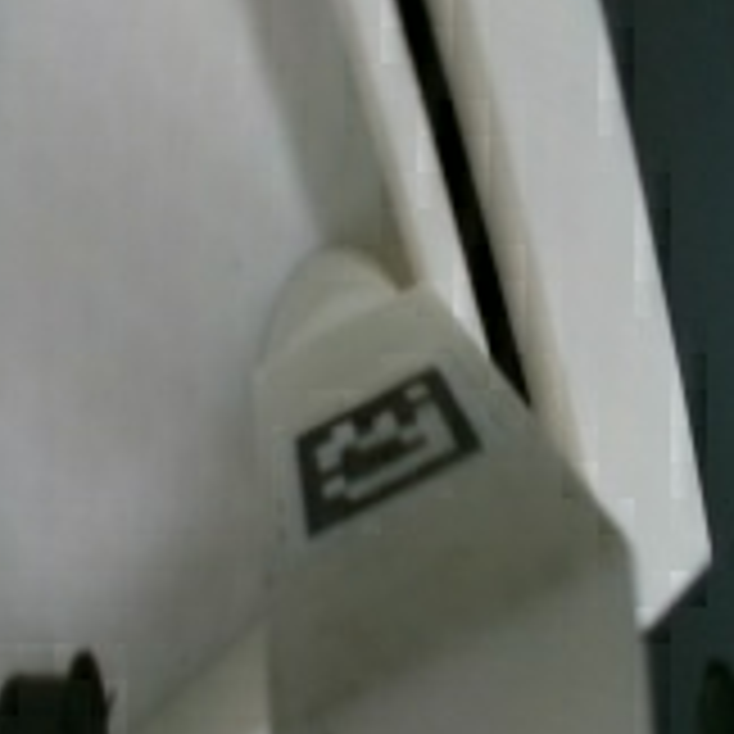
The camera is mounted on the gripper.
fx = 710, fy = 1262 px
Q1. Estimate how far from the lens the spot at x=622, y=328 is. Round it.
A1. Estimated at 13 centimetres.

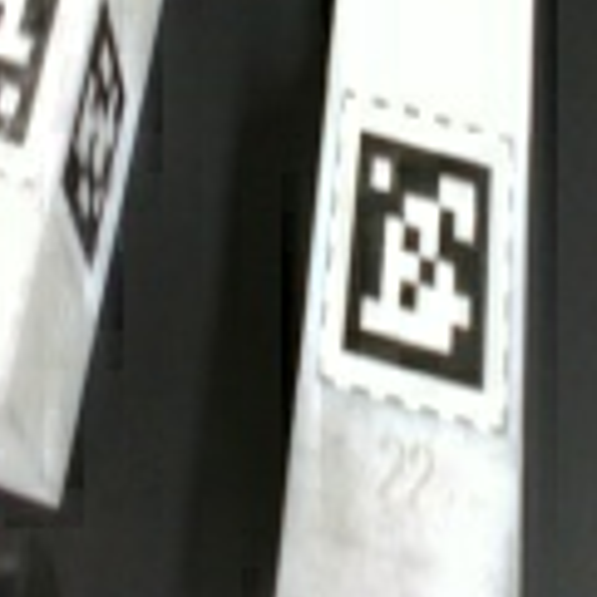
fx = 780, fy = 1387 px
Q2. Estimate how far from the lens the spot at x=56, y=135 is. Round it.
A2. Estimated at 11 centimetres.

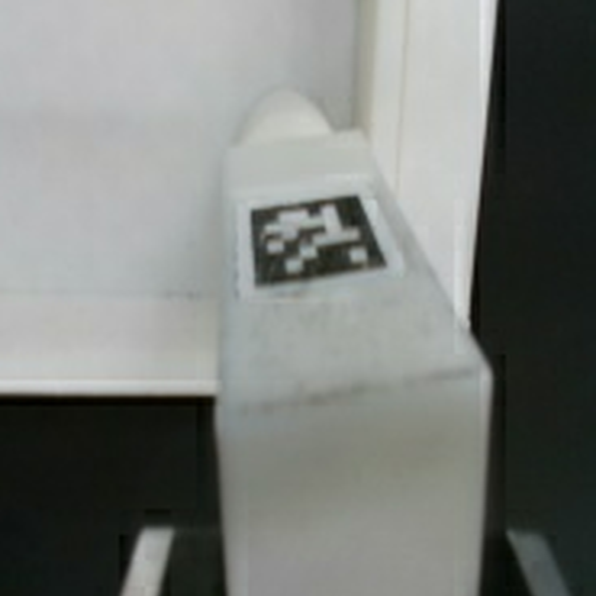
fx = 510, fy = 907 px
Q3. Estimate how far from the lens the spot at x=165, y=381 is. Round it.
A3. Estimated at 13 centimetres.

